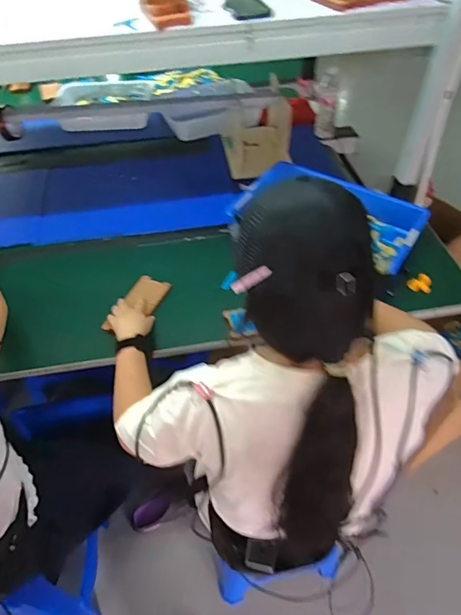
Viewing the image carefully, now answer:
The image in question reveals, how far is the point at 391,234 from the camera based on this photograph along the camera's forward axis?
1182mm

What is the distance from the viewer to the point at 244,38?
874mm

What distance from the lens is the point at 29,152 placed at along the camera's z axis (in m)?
1.56

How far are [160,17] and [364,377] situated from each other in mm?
799

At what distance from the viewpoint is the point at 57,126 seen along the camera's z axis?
5.041ft

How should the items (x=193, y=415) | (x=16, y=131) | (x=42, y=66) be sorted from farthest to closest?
(x=16, y=131), (x=42, y=66), (x=193, y=415)

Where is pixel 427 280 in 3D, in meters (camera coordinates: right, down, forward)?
(0.483, -0.066, 1.044)

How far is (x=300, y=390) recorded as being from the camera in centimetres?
54.2

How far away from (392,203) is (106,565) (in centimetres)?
137.1

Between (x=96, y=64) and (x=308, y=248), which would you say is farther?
(x=96, y=64)

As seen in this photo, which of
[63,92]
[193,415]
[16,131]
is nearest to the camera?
[193,415]

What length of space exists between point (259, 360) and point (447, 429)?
1221 millimetres

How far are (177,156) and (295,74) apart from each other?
2.731 ft

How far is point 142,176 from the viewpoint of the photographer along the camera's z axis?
142.9 centimetres

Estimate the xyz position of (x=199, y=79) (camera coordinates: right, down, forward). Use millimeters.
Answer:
(-138, -1016, 1907)

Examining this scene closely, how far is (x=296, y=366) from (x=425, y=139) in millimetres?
848

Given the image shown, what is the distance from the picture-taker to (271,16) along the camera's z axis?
2.828 feet

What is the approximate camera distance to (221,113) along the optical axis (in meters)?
1.53

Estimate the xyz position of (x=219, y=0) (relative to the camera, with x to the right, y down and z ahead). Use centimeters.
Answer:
(-2.4, -64.0, 89.1)

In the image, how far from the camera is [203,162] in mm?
1440

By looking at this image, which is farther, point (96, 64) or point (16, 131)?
point (16, 131)

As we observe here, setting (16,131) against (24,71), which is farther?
(16,131)

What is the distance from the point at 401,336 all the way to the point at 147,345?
505 millimetres
